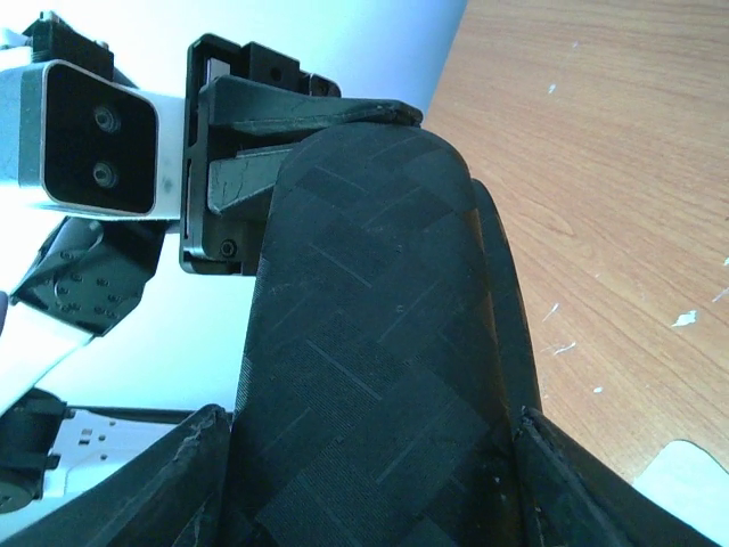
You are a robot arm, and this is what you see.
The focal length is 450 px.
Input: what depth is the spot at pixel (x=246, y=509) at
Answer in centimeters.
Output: The depth is 7.4 centimeters.
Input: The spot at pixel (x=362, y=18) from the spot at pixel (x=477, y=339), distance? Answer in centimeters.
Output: 59.5 centimeters or so.
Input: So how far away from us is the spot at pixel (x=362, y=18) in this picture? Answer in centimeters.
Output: Roughly 57.8 centimeters.
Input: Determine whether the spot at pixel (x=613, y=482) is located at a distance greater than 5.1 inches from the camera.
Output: no
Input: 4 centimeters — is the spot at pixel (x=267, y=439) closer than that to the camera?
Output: no
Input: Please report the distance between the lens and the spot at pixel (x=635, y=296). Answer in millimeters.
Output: Its depth is about 270 millimeters.
